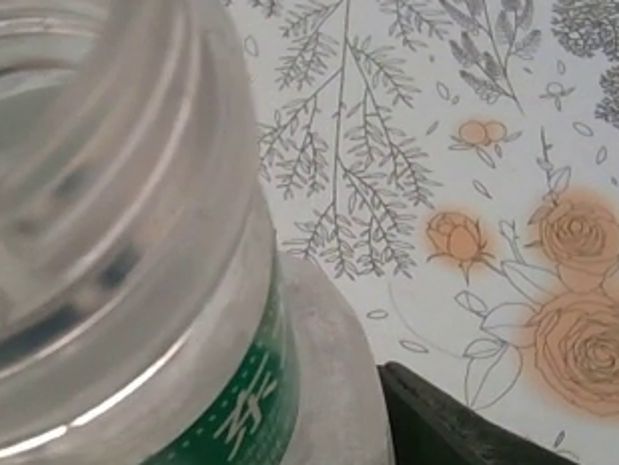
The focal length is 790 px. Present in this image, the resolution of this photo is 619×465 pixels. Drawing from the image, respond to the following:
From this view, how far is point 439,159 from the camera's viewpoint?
0.288 m

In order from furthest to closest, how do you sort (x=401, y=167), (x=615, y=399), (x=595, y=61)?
(x=595, y=61)
(x=401, y=167)
(x=615, y=399)

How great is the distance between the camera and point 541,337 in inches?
9.92

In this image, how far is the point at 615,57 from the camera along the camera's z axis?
0.314 meters

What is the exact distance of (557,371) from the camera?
0.246 metres

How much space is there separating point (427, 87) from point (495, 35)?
3.8cm

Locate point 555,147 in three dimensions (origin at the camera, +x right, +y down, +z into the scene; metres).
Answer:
(0.085, -0.029, 0.291)

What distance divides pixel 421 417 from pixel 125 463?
56 millimetres

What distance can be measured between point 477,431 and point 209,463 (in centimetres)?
4.3

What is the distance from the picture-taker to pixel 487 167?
11.29 inches

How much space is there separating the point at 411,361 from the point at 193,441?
17.3 cm

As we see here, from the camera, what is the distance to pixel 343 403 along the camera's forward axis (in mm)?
118

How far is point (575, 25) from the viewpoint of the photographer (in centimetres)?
32.3

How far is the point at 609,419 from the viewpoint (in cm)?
23.8

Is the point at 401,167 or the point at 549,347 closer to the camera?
the point at 549,347

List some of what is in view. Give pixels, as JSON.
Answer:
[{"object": "clear bottle", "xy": [157, 461]}]

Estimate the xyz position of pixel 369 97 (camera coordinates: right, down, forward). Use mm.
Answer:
(21, -50, 304)

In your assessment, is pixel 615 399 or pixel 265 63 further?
pixel 265 63
